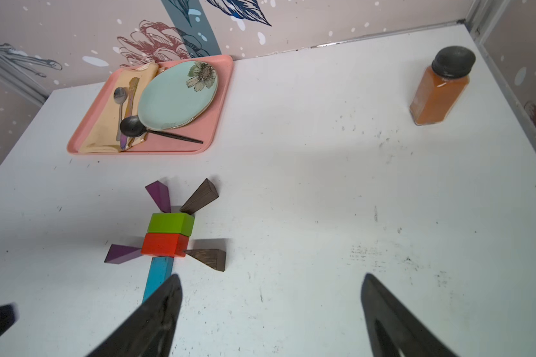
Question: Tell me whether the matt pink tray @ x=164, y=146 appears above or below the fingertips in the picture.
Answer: Above.

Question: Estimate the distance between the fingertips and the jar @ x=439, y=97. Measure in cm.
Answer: 34.0 centimetres.

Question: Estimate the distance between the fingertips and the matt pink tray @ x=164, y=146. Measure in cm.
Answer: 43.6 centimetres.

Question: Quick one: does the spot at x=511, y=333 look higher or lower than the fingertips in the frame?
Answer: Lower.

